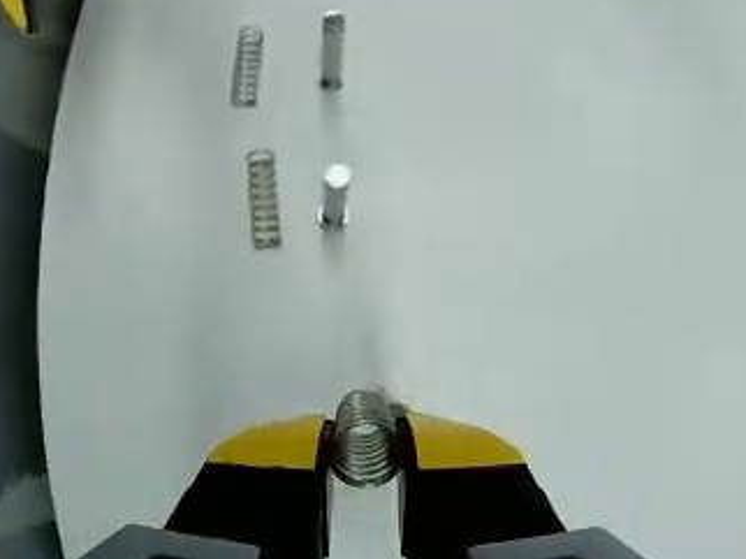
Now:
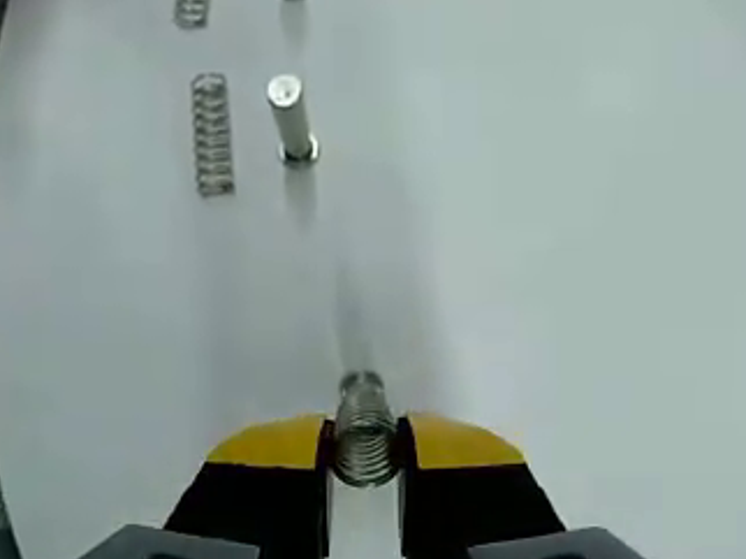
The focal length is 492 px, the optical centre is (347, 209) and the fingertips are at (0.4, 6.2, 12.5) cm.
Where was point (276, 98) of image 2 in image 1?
[331, 181]
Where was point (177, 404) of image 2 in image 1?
[223, 412]
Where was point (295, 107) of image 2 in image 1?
[343, 188]
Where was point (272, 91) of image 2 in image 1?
[328, 176]
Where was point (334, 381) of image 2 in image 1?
[355, 395]
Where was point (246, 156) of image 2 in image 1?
[290, 218]
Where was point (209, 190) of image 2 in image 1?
[262, 244]
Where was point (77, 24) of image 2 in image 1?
[139, 88]
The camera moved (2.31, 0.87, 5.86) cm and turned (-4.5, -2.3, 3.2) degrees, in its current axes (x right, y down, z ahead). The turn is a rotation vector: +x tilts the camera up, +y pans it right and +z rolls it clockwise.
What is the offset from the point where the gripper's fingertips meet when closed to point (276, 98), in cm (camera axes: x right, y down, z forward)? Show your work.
Match in image 1: (331, 181)
Lens distortion: small
Without the rotation = (331, 181) rotated by (4.5, 2.3, -3.2) degrees = (348, 142)
Parallax in x = 348 − 276 = 72 px
Pixels from centre = 348 − 347 = 1 px
Depth = (focal length × move right − pixels from centre × move ahead) ÷ parallax = (492 × 2.31 − 1 × 5.86) ÷ 72 = (1136.52 − 5.86) ÷ 72 = 1130.66 ÷ 72 = 15.7 cm
Right of the camera = (x − centre x) × depth ÷ focal length = (276 − 347) × 15.7 ÷ 492 = -2.3 cm
Down from the camera = (y − centre y) × depth ÷ focal length = (98 − 209) × 15.7 ÷ 492 = -3.5 cm
From the fingertips = (right, down, depth) − fingertips = (-2.3, -3.5, 15.7) − (0.4, 6.2, 12.5) = (-2.7, -9.7, 3.2) cm
Is that point where the fingertips would close? no
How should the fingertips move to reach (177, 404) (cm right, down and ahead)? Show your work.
Match in image 1: (223, 412)
Lens distortion: too large to triangulate
Estimated depth ≈ 18.1 cm
Right of the camera ≈ -7.0 cm
Down from the camera ≈ 8.0 cm
From the fingertips = (right, down, depth) − fingertips = (-7.0, 8.0, 18.1) − (0.4, 6.2, 12.5) = (-7.4, 1.8, 5.6) cm
Is that point where the fingertips would close? no
